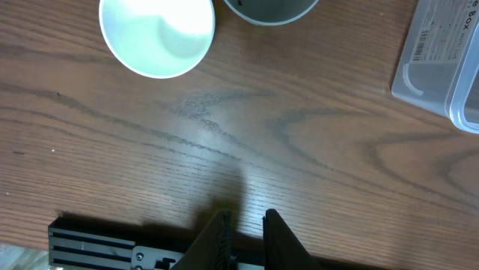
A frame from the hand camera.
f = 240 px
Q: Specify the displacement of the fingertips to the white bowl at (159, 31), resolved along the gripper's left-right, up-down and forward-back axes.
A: It's 7.8 cm left, 6.0 cm up and 17.9 cm forward.
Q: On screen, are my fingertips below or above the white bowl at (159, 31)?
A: In the camera image, the fingertips are below the white bowl at (159, 31).
